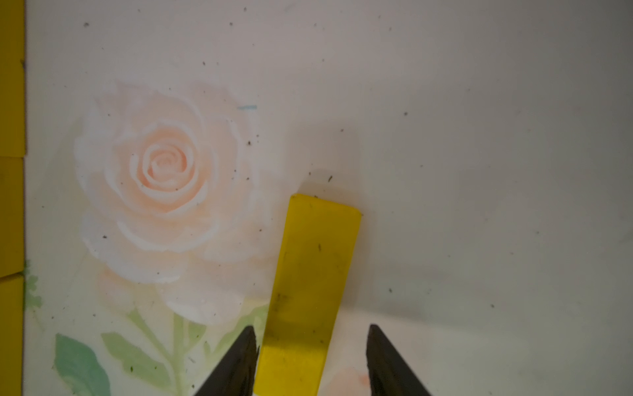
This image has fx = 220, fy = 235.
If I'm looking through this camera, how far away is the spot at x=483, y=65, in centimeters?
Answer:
I'd estimate 9.4 cm.
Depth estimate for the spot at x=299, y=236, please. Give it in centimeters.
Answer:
Looks like 9.9 cm.
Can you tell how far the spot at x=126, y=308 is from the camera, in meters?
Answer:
0.125 m.
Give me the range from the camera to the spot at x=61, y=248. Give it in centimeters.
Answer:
About 12.4 cm.
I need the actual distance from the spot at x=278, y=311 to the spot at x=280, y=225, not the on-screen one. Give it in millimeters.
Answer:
Best guess: 37 mm.
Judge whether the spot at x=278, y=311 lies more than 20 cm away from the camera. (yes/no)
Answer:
No.
